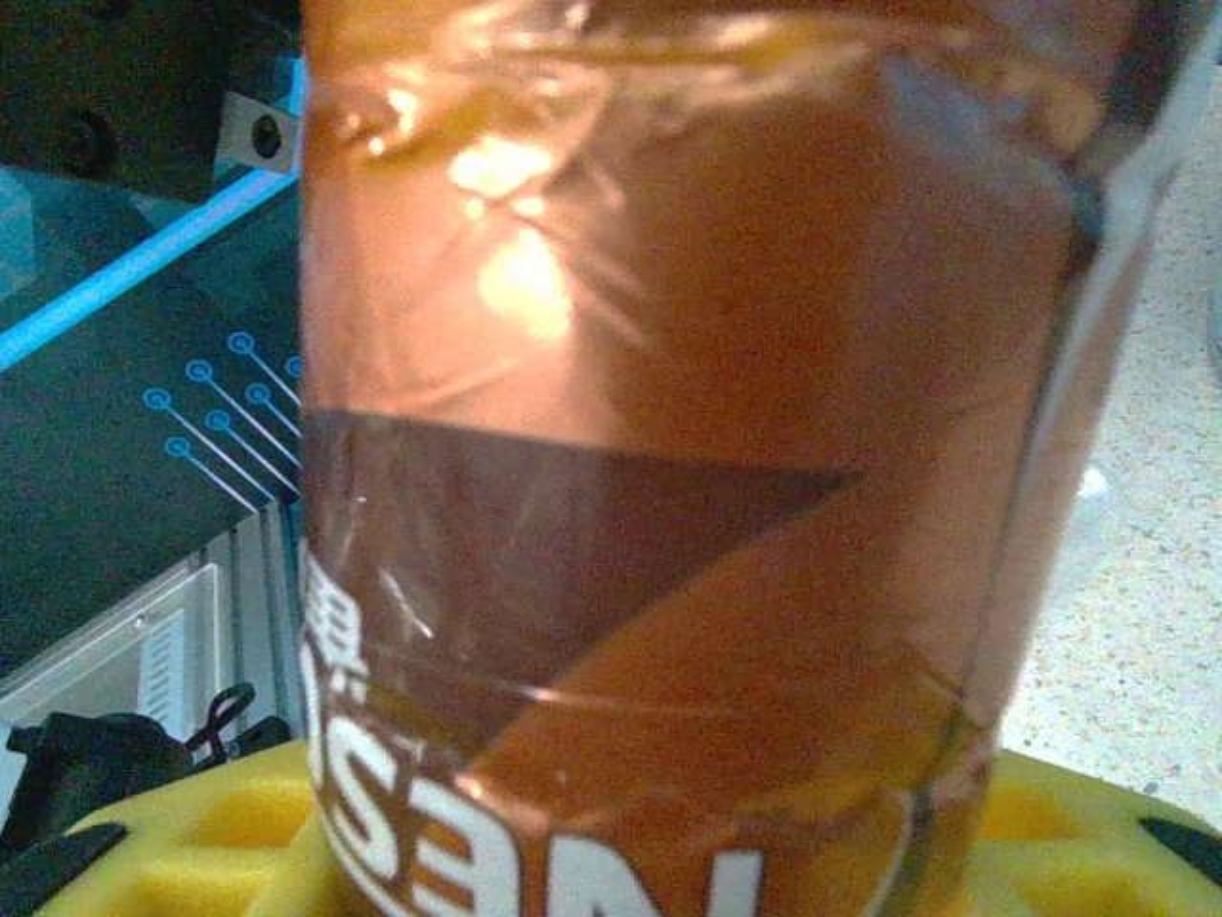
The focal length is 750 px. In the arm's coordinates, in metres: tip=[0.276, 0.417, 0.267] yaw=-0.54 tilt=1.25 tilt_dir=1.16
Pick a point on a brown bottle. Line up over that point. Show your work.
Brown bottle: pixel (718, 306)
Going straight down, the gripper lands at: (624, 743)
Offset right in the image ≈ 0.029 m
Offset up in the image ≈ 0.001 m
Image right, in the arm's axes = (cos(yaw), sin(yaw)) = (cos(-0.54), sin(-0.54)) = (0.858, -0.514)
Image up, in the arm's axes = (-sin(yaw), cos(yaw)) = (0.514, 0.858)
Move = offset right * image right + offset up * image up = 0.029 * (0.858, -0.514) + 0.001 * (0.514, 0.858) = (0.025, -0.014) m
Goal = tip + move = (0.276, 0.417) + (0.025, -0.014) = (0.301, 0.403) m
Distance to move = sqrt(0.025^2 + (-0.014)^2) = 0.029 m
Lined up to begin with (within 0.02 m)? 0.029 >= 0.02, so no
